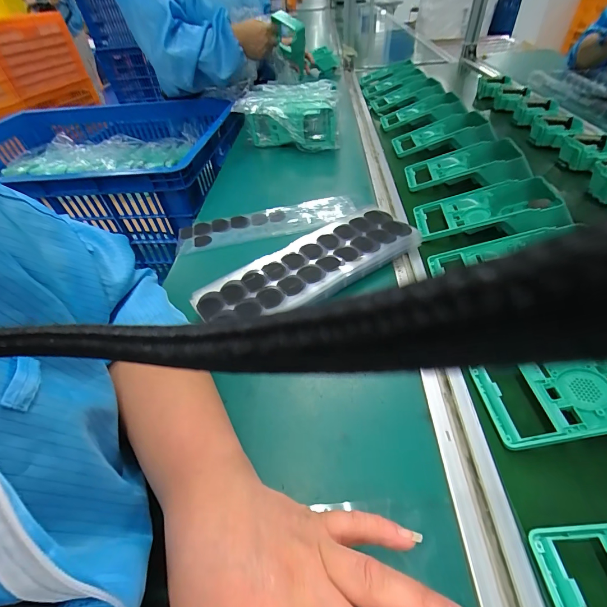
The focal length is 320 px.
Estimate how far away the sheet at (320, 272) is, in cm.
39.3
